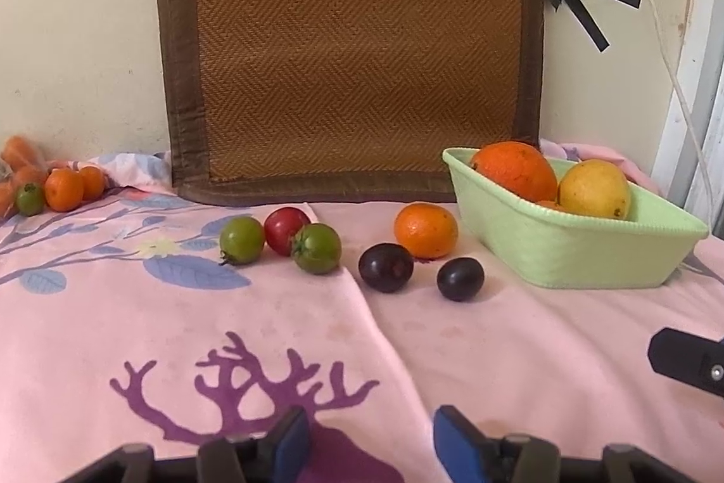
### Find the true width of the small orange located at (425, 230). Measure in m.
I'd put it at 0.040 m.

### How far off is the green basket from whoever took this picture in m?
That's 0.259 m.

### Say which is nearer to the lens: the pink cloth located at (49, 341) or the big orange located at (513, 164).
It looks like the pink cloth is nearer.

